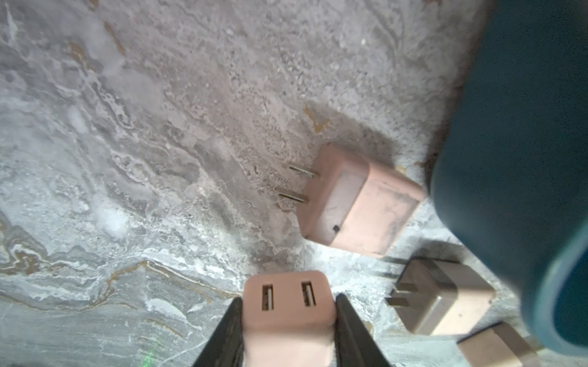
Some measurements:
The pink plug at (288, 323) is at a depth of 3 in.
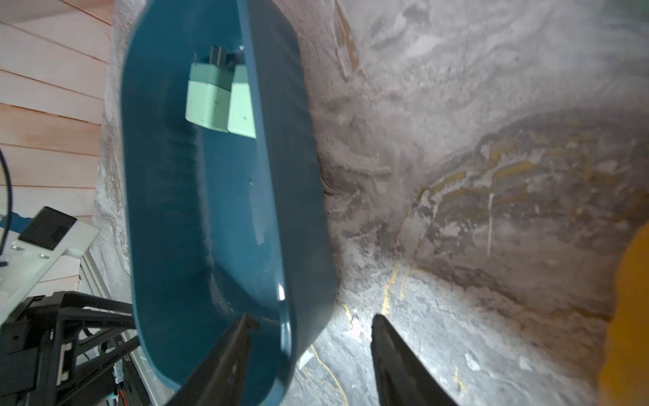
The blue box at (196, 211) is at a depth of 9 in.
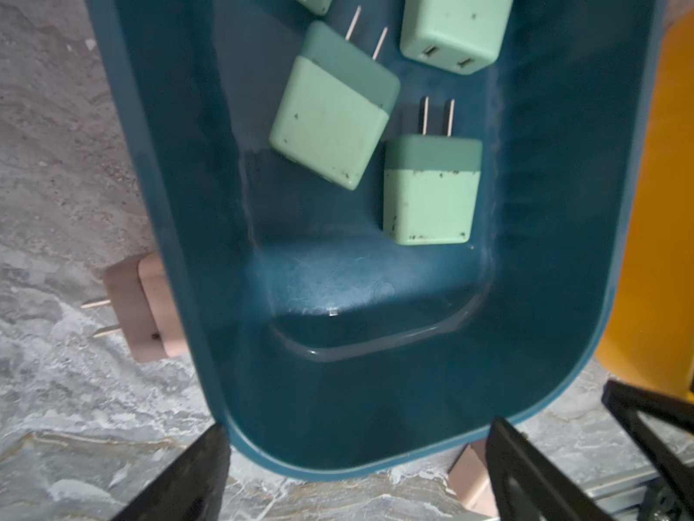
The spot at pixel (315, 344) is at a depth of 6 in.
